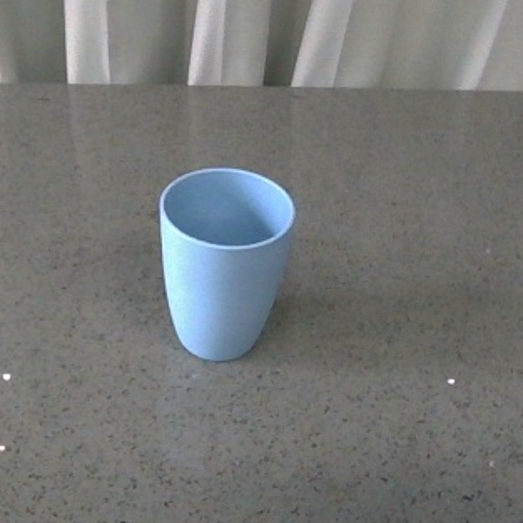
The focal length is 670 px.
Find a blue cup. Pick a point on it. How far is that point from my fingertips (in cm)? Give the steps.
Where the fingertips would meet: pixel (246, 310), depth: about 10.2 cm
Blue cup: pixel (224, 218), depth: about 42.7 cm
Forward = object depth - fingertip depth = 42.7 - 10.2 = 32.5 cm
Right of the fingertips: about 1.4 cm
Down from the fingertips: about 1.0 cm
Distance = sqrt(forward^2 + right^2 + down^2) = sqrt(32.5^2 + 1.4^2 + 1.0^2) = 32.5 cm
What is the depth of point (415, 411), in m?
0.384
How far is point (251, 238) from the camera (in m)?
0.426
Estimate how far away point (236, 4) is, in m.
0.688
